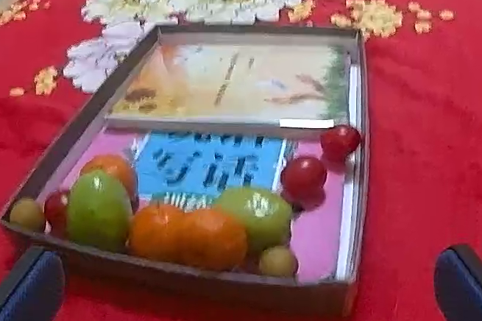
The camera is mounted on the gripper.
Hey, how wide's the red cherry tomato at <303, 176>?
30 millimetres
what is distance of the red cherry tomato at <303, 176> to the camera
295 millimetres
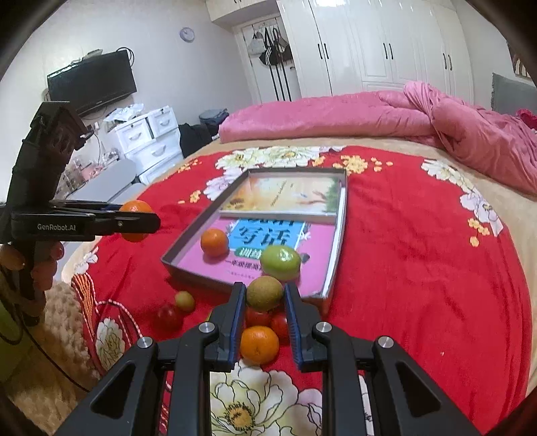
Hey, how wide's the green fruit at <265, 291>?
20 millimetres
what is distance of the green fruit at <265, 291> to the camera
114 millimetres
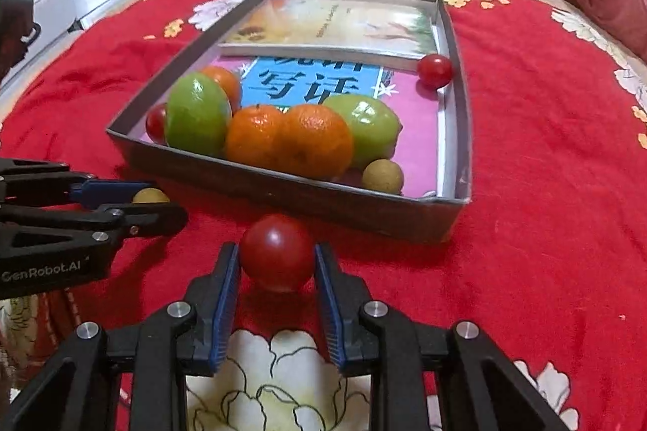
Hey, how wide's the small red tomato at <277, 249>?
30 millimetres
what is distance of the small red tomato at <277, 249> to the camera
110 millimetres
